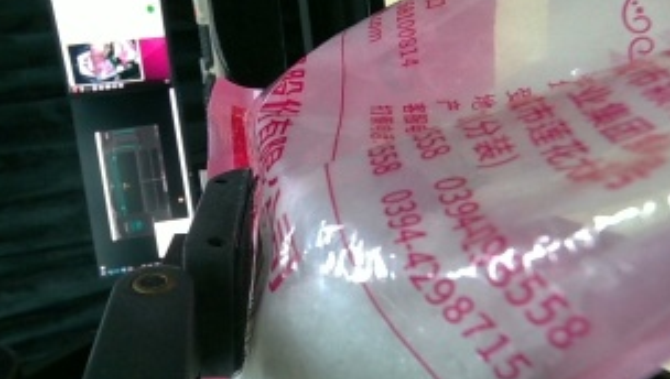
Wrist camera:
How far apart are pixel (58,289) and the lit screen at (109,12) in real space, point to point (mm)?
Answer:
Roughly 1383 mm.
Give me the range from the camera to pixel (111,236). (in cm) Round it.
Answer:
Roughly 194 cm.
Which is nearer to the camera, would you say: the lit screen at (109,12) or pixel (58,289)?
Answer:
The lit screen at (109,12).
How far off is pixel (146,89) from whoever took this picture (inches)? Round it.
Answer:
Roughly 77 in.
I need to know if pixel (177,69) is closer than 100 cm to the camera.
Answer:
No.
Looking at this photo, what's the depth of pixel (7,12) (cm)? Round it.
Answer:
Roughly 216 cm.
